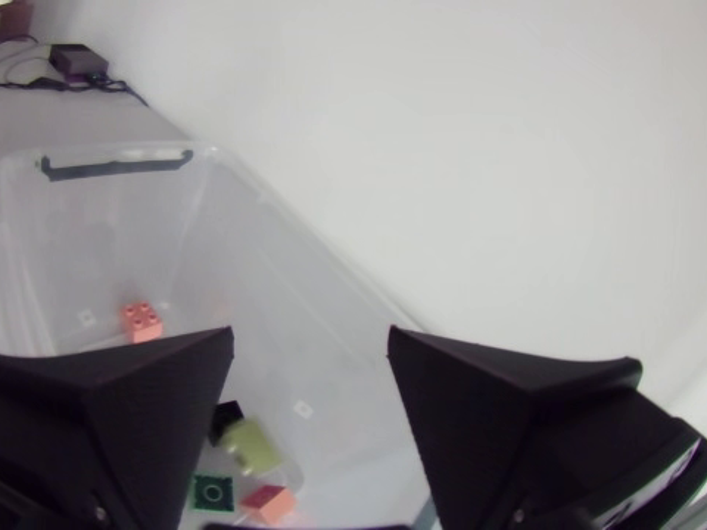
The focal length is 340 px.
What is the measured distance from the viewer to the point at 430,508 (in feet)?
0.407

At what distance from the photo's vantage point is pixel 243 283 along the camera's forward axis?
0.819 ft

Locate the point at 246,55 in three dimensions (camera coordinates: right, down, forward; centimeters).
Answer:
(-18.2, -37.5, 49.1)

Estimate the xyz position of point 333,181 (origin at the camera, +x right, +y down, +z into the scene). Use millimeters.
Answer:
(-31, -133, 523)

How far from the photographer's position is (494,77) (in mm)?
376

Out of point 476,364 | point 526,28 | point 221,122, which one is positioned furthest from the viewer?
point 221,122

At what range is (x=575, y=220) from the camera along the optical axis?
40.1 cm

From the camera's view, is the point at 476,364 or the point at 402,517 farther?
the point at 402,517

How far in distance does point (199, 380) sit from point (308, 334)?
14.8cm

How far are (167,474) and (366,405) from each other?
0.541ft

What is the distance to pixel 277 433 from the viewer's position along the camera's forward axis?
0.864 feet

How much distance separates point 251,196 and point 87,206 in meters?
0.124

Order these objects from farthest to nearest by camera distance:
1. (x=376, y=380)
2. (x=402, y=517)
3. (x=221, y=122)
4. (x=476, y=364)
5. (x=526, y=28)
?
(x=221, y=122) → (x=526, y=28) → (x=376, y=380) → (x=402, y=517) → (x=476, y=364)

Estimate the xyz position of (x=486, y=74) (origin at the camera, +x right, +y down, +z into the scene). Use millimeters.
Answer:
(190, -255, 379)

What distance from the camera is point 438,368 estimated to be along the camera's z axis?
3.22 inches

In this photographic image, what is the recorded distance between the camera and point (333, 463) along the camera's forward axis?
0.754 feet

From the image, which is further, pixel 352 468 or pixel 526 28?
pixel 526 28

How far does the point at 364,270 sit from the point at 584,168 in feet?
1.262

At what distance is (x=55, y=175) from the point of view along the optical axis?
14.2 cm

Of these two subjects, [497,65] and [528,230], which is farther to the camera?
[528,230]

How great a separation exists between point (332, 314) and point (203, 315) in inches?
5.61

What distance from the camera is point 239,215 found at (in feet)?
0.785

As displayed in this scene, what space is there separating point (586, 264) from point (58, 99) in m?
1.036
